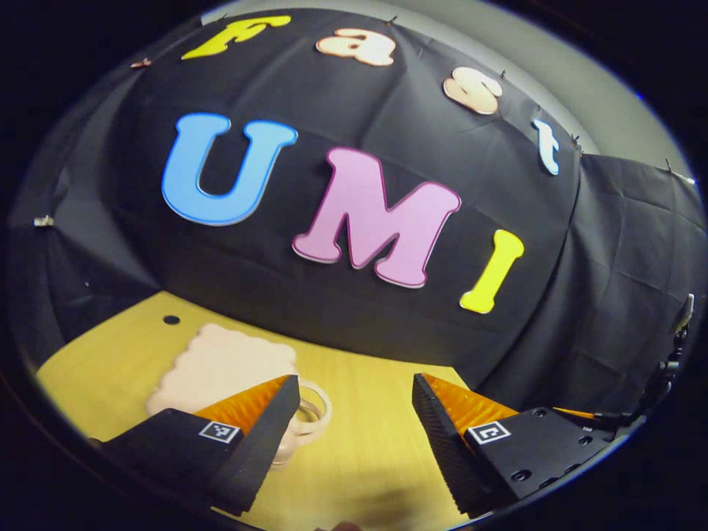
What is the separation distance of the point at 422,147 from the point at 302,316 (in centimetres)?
64.6

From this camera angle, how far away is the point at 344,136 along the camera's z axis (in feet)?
1.709

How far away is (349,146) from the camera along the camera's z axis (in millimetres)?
531

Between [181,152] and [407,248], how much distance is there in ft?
2.280

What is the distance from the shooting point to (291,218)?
55.6cm

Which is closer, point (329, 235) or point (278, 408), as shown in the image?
point (278, 408)

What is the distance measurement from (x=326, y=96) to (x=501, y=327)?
3.494ft

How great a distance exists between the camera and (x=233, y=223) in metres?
0.528

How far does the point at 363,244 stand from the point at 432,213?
0.218 m

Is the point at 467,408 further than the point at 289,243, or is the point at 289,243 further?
the point at 289,243

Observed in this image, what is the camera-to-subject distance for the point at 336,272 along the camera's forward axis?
622 millimetres

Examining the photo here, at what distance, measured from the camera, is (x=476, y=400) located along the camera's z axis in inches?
3.38

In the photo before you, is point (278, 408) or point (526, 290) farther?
point (526, 290)

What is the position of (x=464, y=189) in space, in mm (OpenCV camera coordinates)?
(326, -257, 609)

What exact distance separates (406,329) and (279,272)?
1.410ft

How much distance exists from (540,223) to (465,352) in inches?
24.69

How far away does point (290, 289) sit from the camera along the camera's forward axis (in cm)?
62.7

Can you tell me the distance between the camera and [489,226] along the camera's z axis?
2.144 feet

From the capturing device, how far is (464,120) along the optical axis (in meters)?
0.544

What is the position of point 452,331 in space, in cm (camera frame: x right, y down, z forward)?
(33.8, 25.7, 73.2)

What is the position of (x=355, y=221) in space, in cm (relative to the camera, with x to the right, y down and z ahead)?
(0.3, -12.4, 57.8)
